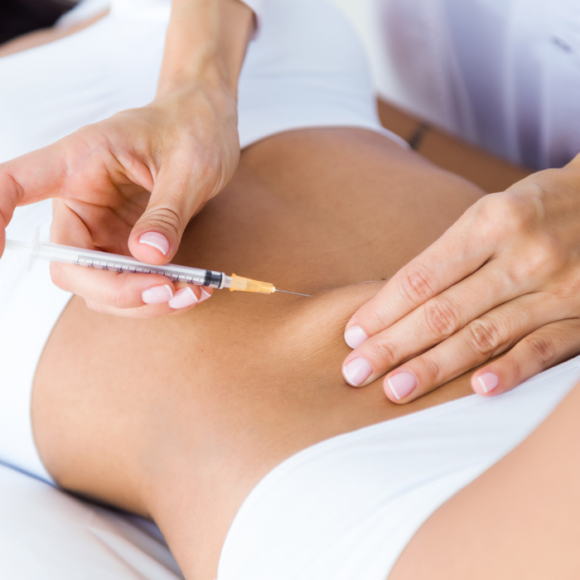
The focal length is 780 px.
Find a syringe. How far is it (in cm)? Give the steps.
Position in the image: (137, 266)
Edge pixels: (6, 244), (297, 293)
Size in pixels = sqrt((297 - 6)^2 + (293 - 244)^2) = 295 px
Physical size ≈ 11.8 cm
Depth = focal length * physical size / size in pixels = 780 * 11.8 / 295 = 31.2 cm
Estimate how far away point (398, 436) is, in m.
0.281
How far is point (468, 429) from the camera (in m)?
0.279
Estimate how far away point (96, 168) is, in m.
0.325
